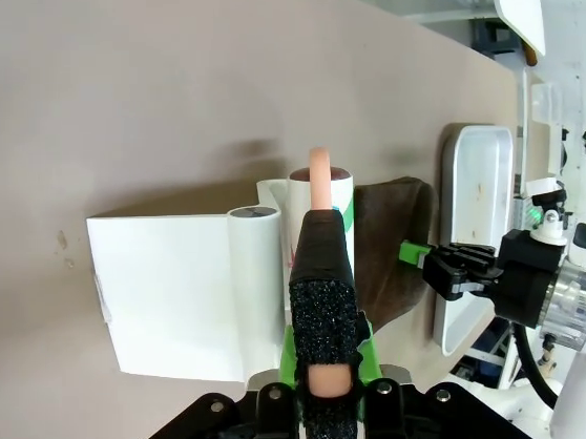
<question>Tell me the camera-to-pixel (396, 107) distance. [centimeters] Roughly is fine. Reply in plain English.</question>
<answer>From the viewpoint of this photo, pixel (396, 107) is 39 centimetres away.</answer>
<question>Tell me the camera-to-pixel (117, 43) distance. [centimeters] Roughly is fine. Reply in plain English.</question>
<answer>From the viewpoint of this photo, pixel (117, 43) is 19 centimetres away.</answer>
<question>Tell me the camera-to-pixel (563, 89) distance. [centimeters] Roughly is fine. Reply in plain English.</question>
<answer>From the viewpoint of this photo, pixel (563, 89) is 260 centimetres away.</answer>
